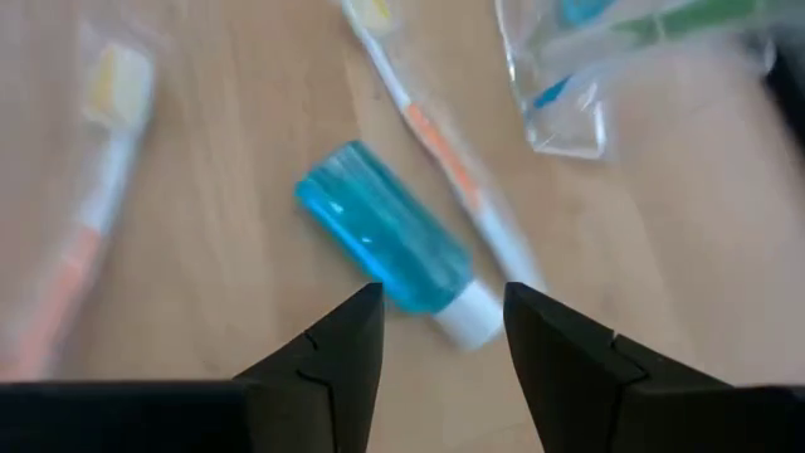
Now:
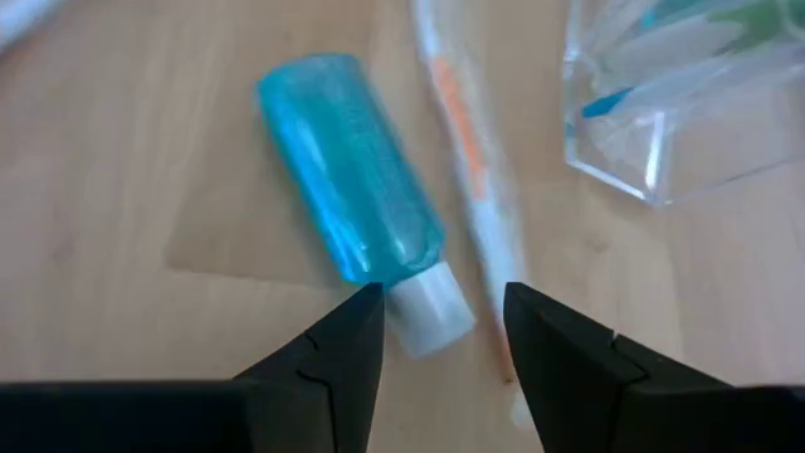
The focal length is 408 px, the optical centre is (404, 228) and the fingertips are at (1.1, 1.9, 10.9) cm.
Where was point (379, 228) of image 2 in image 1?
[418, 269]
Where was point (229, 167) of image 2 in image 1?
[293, 255]
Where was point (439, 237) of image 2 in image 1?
[464, 260]
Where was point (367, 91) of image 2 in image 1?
[372, 162]
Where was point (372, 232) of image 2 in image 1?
[413, 273]
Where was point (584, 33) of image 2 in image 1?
[517, 32]
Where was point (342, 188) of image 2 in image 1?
[383, 248]
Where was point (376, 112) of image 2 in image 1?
[386, 179]
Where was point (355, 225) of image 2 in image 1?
[399, 271]
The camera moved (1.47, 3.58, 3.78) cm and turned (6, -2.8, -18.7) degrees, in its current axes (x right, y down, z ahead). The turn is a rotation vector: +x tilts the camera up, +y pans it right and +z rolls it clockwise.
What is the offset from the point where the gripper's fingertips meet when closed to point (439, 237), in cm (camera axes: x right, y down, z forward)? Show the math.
In image 1: (464, 260)
Lens distortion: small
With the camera's turn undone = (464, 260) rotated by (-6, 2.8, 18.7) degrees = (465, 325)
Parallax in y = 325 - 237 = 88 px
Pixels from centre = 325 - 228 = 97 px
Depth = (focal length · move down - pixels from centre · move ahead) / parallax = (408 · 3.58 - 97 · 3.78) / 88 = (1460.64 - 366.66) / 88 = 1093.98 / 88 = 12.4 cm
Right of the camera = (x - centre x) · depth / focal length = (439 - 404) · 12.4 / 408 = 1.1 cm
Down from the camera = (y - centre y) · depth / focal length = (237 - 228) · 12.4 / 408 = 0.3 cm
From the fingertips = (right, down, depth) - fingertips = (1.1, 0.3, 12.4) - (1.1, 1.9, 10.9) = (0.0, -1.6, 1.5) cm
If I closed now, would that point be between the fingertips? no
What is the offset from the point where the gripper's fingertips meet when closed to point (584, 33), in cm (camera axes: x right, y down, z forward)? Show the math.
In image 1: (517, 32)
Lens distortion: small
With the camera's turn undone = (517, 32) rotated by (-6, 2.8, 18.7) degrees = (583, 126)
Parallax in y = 126 - 33 = 93 px
Pixels from centre = 126 - 228 = -102 px
Depth = (focal length · move down - pixels from centre · move ahead) / parallax = (408 · 3.58 - (-102) · 3.78) / 93 = (1460.64 - (-385.56)) / 93 = 1846.2 / 93 = 19.9 cm
Right of the camera = (x - centre x) · depth / focal length = (584 - 404) · 19.9 / 408 = 8.8 cm
Down from the camera = (y - centre y) · depth / focal length = (33 - 228) · 19.9 / 408 = -9.5 cm
From the fingertips = (right, down, depth) - fingertips = (8.8, -9.5, 19.9) - (1.1, 1.9, 10.9) = (7.7, -11.4, 9.0) cm
If I closed now, would that point be between the fingertips? no
